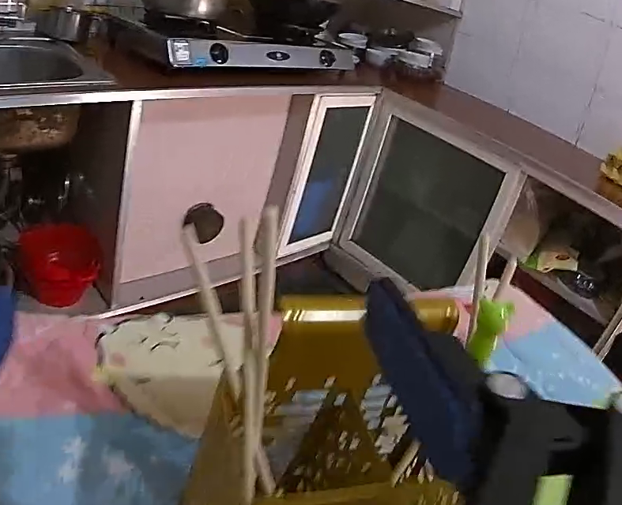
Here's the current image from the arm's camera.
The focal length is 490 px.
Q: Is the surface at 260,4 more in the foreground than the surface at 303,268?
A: yes
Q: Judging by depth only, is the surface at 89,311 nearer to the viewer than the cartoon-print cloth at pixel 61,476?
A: no
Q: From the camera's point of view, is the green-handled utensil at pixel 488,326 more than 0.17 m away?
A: yes
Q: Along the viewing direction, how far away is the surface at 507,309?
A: 0.25 m
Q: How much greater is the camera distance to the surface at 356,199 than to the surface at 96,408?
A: 1.46 m
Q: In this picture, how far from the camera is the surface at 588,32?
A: 1.54 m
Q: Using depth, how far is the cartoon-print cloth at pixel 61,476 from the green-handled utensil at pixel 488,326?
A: 0.26 m
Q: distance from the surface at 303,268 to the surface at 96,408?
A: 1.56 m
